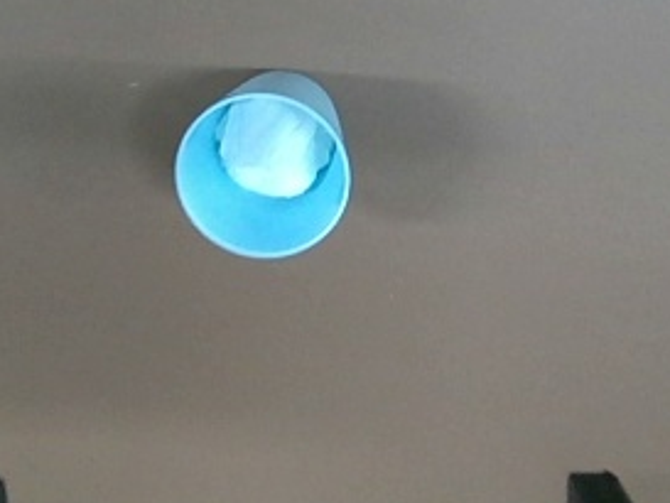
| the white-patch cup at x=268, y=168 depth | 468 millimeters. |
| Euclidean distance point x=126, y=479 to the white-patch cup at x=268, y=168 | 233 millimeters. |
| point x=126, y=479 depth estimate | 589 millimeters. |
